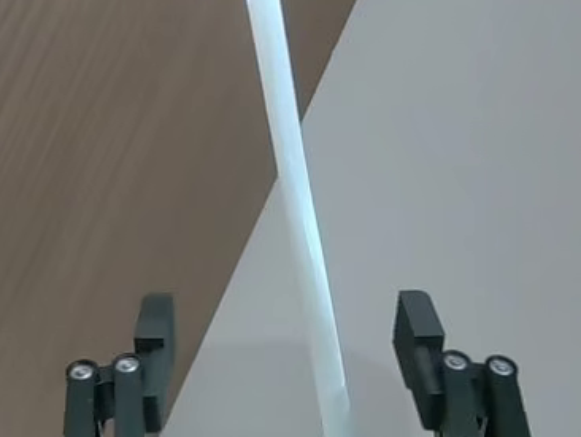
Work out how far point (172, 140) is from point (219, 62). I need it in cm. 8.0 cm
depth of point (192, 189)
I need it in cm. 57.9 cm
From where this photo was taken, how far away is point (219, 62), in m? 0.526 m
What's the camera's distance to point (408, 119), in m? 0.732 m
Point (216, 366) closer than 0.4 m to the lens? no
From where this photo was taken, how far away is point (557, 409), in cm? 63.5 cm
